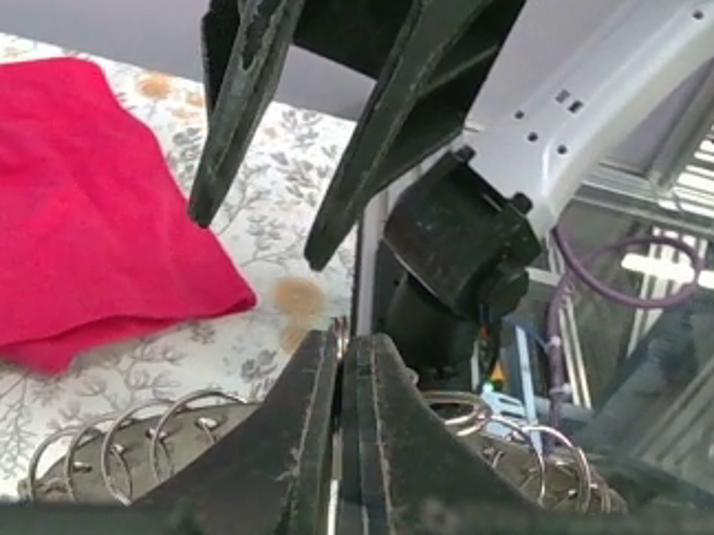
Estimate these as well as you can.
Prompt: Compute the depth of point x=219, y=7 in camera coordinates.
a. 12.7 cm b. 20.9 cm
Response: b.

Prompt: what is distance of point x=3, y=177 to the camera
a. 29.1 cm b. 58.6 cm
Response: b.

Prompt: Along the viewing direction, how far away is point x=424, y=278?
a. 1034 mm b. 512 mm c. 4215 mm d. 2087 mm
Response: b.

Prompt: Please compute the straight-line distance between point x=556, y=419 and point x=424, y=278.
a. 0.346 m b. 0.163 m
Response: b.

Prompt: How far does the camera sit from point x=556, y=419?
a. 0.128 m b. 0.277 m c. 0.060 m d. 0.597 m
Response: d.

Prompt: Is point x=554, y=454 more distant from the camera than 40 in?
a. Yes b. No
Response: b.

